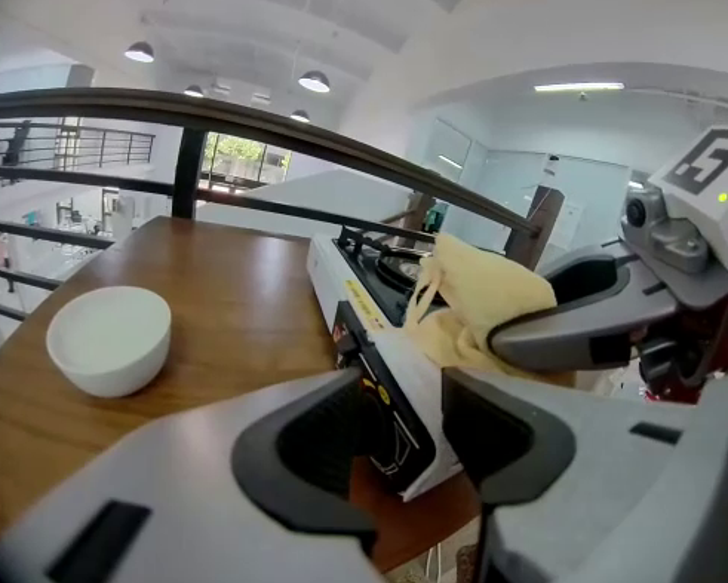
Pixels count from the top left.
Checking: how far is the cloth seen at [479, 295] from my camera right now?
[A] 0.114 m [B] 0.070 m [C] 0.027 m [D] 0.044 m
A
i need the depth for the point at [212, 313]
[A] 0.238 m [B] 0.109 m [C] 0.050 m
A
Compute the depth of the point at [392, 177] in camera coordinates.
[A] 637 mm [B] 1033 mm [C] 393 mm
A
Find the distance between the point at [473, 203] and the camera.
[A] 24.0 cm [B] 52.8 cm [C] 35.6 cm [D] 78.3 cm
D
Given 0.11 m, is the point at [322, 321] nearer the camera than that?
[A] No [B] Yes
A
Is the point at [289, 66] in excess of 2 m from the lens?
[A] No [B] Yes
B
